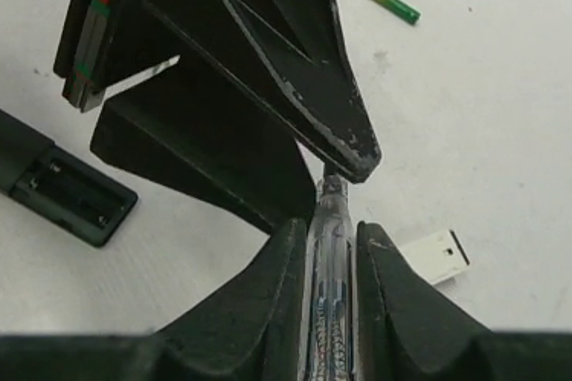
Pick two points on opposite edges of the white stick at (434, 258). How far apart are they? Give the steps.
Actual size ≈ 2.9 cm
Endpoints: (426, 237), (444, 281)
Apparent size = √((444 − 426)² + (281 − 237)²) = 48 px
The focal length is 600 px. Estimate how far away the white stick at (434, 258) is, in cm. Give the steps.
Depth = focal length × actual size / apparent size = 600 × 2.9 / 48 = 36.2 cm
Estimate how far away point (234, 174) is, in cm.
17.1
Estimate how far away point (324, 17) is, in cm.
18.1
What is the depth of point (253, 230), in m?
0.36
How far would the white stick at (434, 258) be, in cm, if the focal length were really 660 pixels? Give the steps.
Depth = focal length × actual size / apparent size = 660 × 2.9 / 48 = 39.9 cm
